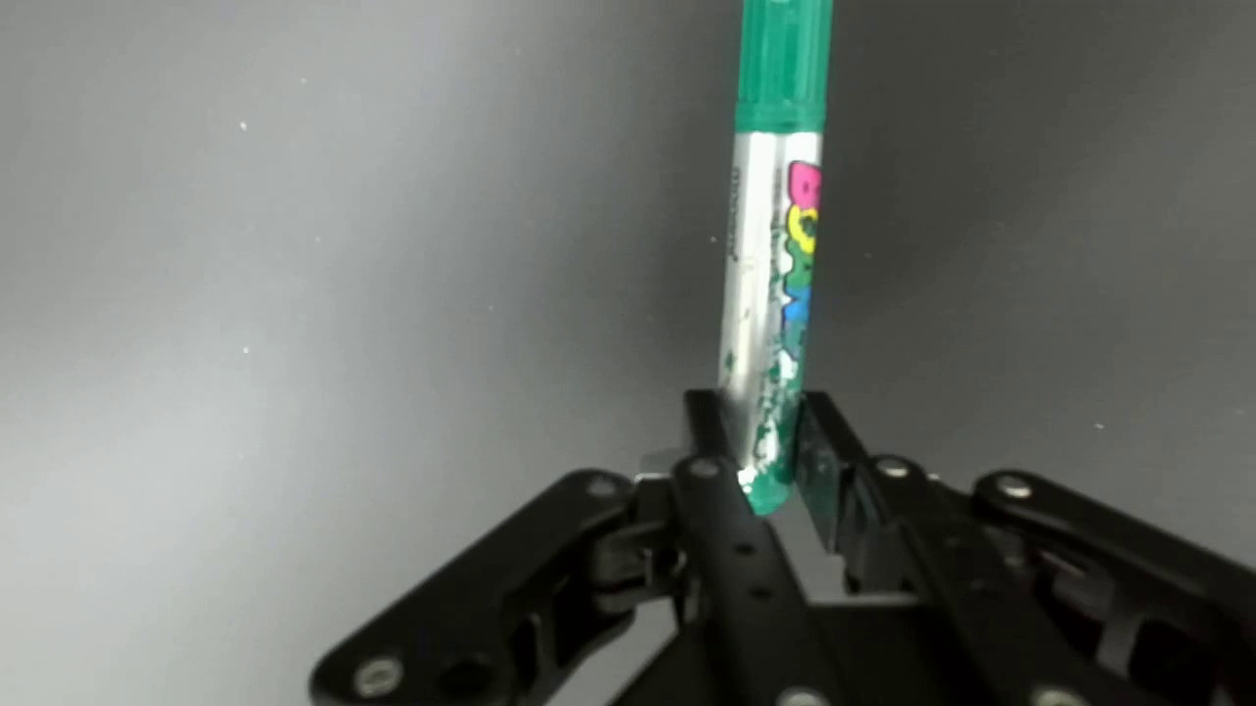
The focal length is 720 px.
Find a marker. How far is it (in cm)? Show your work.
Position in the image: (769, 184)
Endpoints: (726, 252), (813, 258)
Span in the image = √((813 - 726)² + (258 - 252)²) = 87 px
True span ≈ 1.8 cm
Distance = focal length × true span / span in the image = 720 × 1.8 / 87 = 14.9 cm
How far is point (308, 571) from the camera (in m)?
0.274
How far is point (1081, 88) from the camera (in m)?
0.189
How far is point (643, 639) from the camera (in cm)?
29.4
